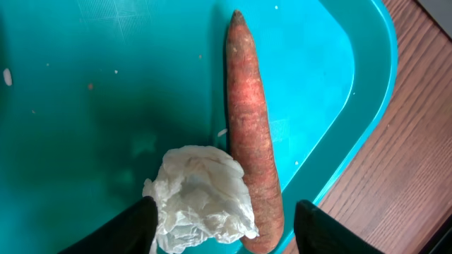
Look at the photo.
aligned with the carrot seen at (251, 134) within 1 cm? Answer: No.
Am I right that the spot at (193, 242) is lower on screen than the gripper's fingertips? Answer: Yes.
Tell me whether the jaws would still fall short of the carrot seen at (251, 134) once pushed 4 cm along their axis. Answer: No.
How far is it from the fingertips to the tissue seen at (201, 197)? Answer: 11 mm.
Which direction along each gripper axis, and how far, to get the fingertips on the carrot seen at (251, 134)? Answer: Right: 12 mm, then up: 22 mm, then forward: 25 mm.
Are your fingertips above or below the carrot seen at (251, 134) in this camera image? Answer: Below.
